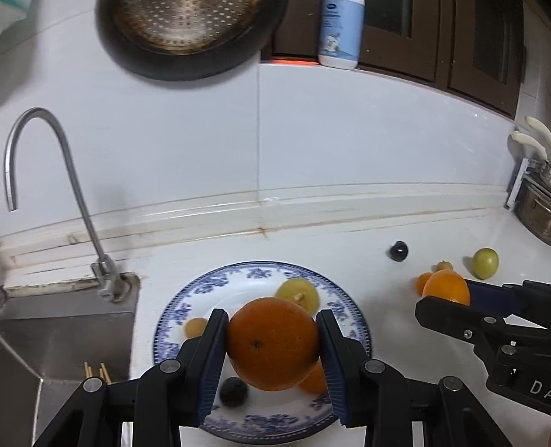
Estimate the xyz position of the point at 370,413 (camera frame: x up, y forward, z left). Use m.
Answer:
(-0.053, 0.058, -0.027)

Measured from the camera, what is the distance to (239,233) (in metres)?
0.409

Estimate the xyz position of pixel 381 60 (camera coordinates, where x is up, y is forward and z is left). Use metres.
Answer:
(0.292, 0.385, -0.186)

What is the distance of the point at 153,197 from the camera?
0.356 metres

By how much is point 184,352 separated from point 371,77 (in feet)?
1.316

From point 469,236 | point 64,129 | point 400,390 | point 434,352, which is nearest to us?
point 400,390

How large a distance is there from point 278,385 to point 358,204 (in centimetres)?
38.4

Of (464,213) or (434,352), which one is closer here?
(434,352)

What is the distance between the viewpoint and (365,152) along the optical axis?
40.2cm

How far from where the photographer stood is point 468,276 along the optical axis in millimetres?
338

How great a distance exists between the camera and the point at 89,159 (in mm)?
297

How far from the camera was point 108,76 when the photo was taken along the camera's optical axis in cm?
24.8

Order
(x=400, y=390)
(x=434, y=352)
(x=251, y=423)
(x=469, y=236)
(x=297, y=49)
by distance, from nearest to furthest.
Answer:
(x=400, y=390) → (x=251, y=423) → (x=434, y=352) → (x=297, y=49) → (x=469, y=236)

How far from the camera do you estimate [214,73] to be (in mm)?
282

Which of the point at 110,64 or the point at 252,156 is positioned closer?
the point at 110,64

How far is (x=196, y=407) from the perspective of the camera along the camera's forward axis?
60mm

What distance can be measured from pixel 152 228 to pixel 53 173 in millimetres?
183

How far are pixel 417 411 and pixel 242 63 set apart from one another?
350 mm

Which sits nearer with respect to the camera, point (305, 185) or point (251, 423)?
point (251, 423)

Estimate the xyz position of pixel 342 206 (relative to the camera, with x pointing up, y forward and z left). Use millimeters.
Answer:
(29, 432, -110)

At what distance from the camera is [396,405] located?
2.14 inches

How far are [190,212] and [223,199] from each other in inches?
2.03

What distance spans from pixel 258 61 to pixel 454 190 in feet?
1.555
